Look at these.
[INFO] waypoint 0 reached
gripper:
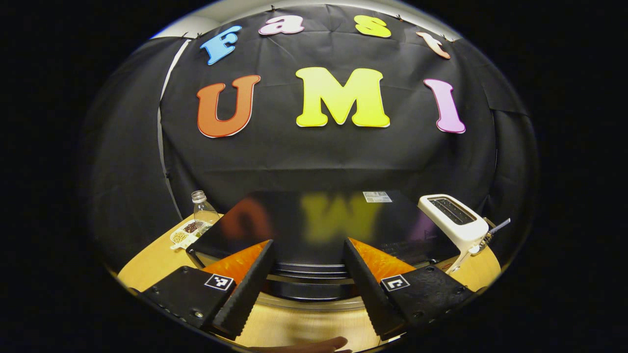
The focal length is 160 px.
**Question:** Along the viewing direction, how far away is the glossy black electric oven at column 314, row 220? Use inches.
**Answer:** 7.7 in

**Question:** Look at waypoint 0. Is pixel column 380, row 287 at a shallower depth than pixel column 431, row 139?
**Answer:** Yes

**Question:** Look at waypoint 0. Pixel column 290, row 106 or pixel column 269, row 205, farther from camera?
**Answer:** Pixel column 290, row 106

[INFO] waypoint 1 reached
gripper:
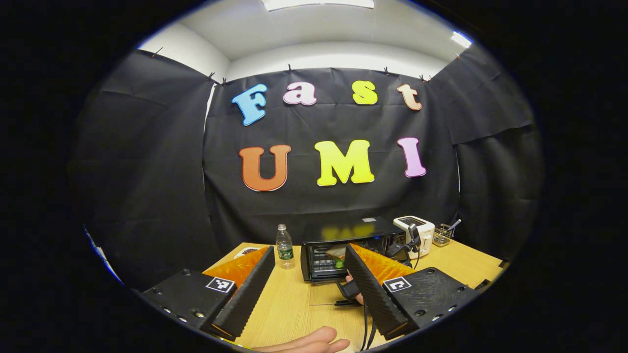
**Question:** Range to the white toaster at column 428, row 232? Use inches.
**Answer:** 16.8 in

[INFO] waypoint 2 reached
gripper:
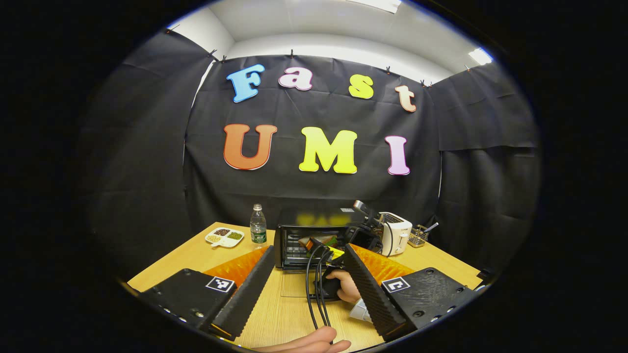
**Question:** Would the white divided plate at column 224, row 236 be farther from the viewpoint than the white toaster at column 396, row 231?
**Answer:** Yes

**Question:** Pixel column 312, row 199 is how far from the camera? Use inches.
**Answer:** 34.0 in

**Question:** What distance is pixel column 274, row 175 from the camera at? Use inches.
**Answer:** 32.8 in

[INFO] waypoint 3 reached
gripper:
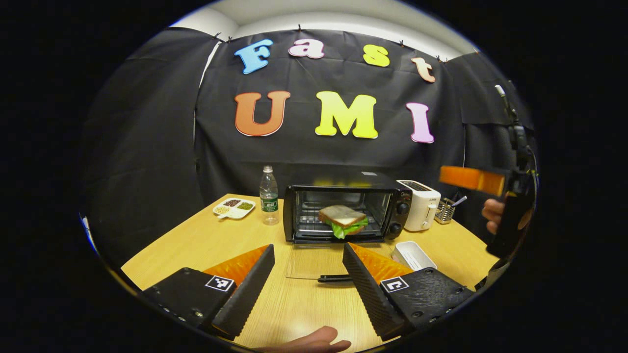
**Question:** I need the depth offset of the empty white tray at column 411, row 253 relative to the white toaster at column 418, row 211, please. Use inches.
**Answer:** -3.9 in

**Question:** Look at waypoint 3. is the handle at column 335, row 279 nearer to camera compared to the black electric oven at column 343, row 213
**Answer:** Yes

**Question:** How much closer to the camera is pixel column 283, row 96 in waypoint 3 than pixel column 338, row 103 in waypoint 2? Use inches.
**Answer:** 6.4 in

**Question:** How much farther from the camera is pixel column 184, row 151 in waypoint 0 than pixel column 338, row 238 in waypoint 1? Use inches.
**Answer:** 5.1 in

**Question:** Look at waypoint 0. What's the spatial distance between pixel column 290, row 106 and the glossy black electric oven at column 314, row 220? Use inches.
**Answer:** 17.8 in

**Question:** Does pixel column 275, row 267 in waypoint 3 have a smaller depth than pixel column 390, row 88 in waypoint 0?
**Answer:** Yes

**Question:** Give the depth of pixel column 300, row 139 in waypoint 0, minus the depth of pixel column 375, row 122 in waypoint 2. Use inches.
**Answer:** -15.3 in

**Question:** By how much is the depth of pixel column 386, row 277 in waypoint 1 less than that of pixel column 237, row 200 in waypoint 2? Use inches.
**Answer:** 29.0 in

